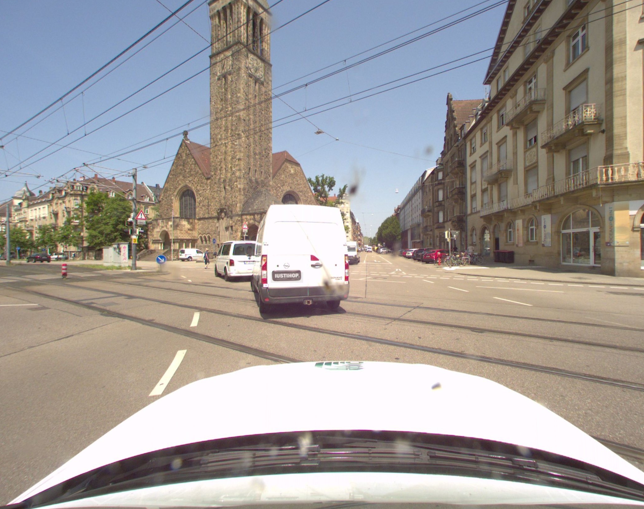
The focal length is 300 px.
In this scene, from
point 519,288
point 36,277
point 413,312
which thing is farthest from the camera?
point 36,277

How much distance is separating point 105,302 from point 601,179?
23065mm

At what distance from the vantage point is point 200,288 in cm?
1223

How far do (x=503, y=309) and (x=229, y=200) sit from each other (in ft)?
146

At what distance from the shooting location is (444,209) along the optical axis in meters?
48.3

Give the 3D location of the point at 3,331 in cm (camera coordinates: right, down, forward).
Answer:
(-623, 149, 620)

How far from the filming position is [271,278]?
641 cm

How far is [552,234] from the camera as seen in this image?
19806mm

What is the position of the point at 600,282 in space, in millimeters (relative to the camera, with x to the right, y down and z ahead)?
(13116, 1276, 13574)

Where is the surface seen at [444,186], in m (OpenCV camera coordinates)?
(20.16, -11.03, 48.25)

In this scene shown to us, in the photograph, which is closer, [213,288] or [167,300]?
[167,300]

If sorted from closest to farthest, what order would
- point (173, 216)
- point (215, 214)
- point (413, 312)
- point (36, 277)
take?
point (413, 312) → point (36, 277) → point (215, 214) → point (173, 216)

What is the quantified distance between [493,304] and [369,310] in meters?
3.49

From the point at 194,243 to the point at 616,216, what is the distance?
168 ft

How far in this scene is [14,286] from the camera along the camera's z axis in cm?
1405

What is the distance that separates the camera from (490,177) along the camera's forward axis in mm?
27799

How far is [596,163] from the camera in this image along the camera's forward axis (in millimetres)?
15729

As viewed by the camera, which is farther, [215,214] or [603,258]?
[215,214]

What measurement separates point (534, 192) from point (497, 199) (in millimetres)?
8446

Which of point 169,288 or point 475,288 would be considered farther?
point 169,288

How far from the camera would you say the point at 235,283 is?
45.4ft

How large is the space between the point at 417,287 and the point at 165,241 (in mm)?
51836

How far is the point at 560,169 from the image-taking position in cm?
1888
